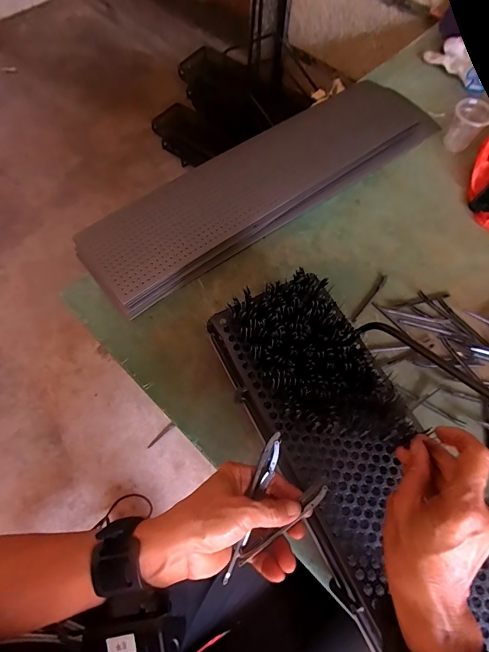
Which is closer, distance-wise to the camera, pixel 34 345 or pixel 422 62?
pixel 422 62

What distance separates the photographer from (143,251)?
19.62 inches

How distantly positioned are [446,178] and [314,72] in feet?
2.80

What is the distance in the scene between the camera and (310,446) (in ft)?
1.17

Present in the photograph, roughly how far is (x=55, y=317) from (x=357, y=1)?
126.5 cm

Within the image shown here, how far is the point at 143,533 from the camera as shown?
0.871 ft

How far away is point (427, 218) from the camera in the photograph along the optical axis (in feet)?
1.98

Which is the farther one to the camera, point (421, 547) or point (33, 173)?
point (33, 173)

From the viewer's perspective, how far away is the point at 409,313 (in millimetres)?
520

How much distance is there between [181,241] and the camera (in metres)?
0.51

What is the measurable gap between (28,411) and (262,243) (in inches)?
32.72

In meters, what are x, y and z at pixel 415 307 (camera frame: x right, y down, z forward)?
(0.250, -0.027, 0.525)

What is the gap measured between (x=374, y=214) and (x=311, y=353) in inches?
14.22

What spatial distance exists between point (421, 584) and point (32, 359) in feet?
3.53

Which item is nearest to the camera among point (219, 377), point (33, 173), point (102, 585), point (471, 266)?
point (102, 585)

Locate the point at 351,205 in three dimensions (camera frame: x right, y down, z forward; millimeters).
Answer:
(182, -204, 609)

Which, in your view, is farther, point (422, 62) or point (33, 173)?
point (33, 173)

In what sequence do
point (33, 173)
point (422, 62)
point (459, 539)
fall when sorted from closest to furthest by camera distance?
point (459, 539) < point (422, 62) < point (33, 173)

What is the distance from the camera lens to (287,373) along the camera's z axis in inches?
13.86

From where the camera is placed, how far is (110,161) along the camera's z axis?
144.2 centimetres

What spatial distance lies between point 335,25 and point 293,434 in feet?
4.26

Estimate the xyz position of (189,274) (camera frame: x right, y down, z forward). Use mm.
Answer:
(-79, -73, 514)

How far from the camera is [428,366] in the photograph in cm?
48.4
